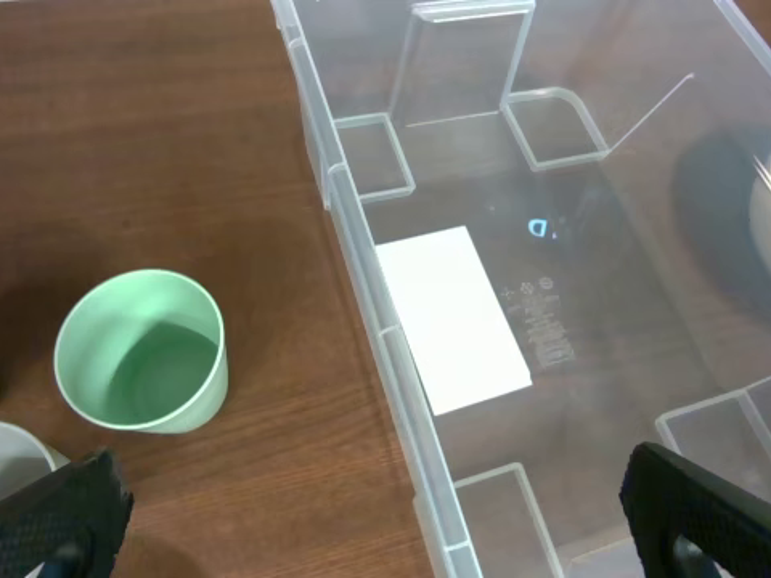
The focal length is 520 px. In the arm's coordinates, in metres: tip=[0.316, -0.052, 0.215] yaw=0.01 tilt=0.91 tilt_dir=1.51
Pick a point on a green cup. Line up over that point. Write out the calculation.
Green cup: pixel (142, 370)
Where the gripper would land: (339, 522)
Gap right in the image ≈ -0.123 m
Gap up in the image ≈ 0.082 m
Image right, in the arm's axes = (cos(yaw), sin(yaw)) = (cos(0.01), sin(0.01)) = (1.000, 0.010)
Image up, in the arm's axes = (-sin(yaw), cos(yaw)) = (-0.010, 1.000)
Move = gap right · image right + gap up · image up = -0.123 · (1.000, 0.010) + 0.082 · (-0.010, 1.000) = (-0.124, 0.081) m
New position = tip + move = (0.316, -0.052) + (-0.124, 0.081) = (0.192, 0.029) m
Distance to move = √((-0.124)² + 0.081²) = 0.148 m
Lined up to begin with (within 0.02 m)? 0.148 ≥ 0.02, so no
